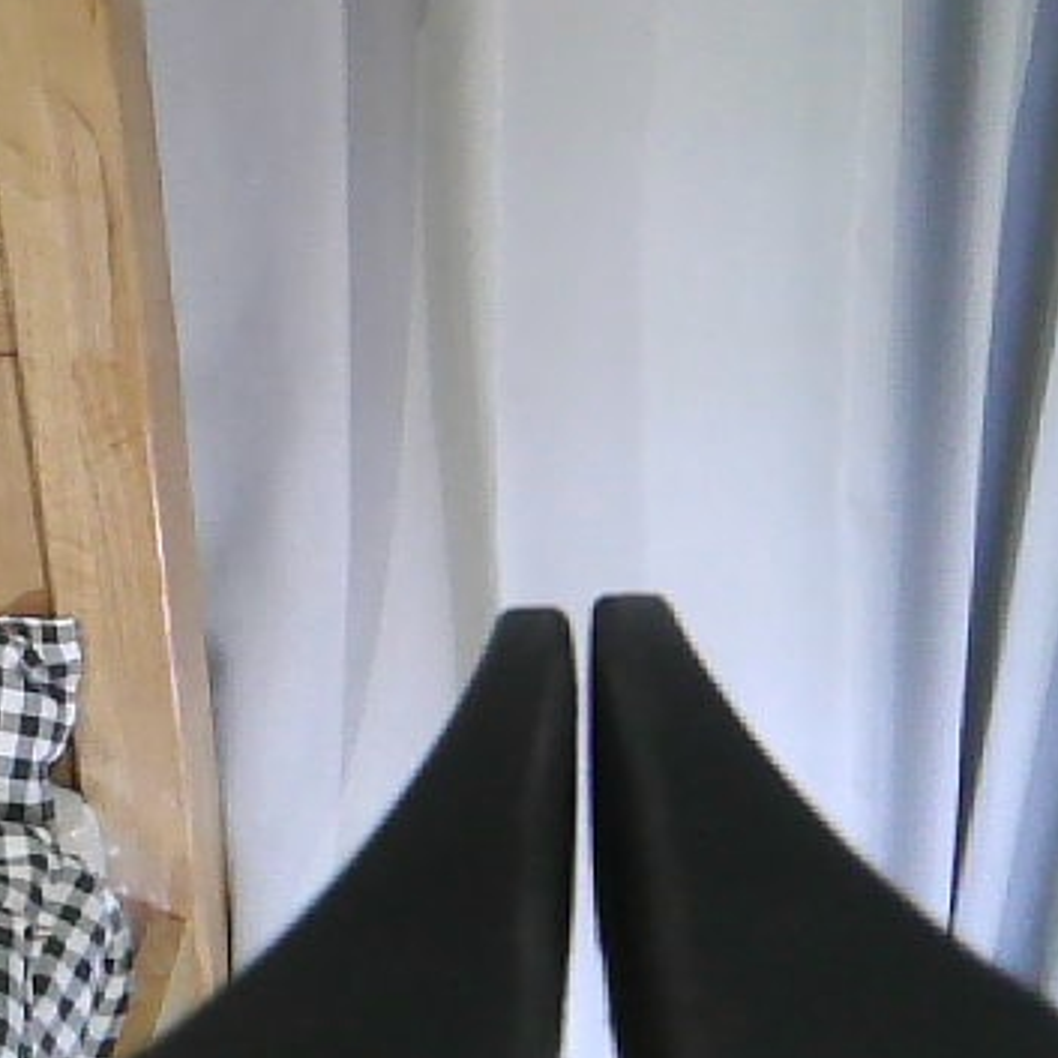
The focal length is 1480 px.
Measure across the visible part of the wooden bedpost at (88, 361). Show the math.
Actual span: about 7.2 cm
Edge pixels: (23, 369), (175, 352)
Span in pixels = sqrt((175 - 23)^2 + (369 - 352)^2) = 153 px
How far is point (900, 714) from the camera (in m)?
1.02
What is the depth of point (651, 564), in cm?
87.3
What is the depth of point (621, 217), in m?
0.82
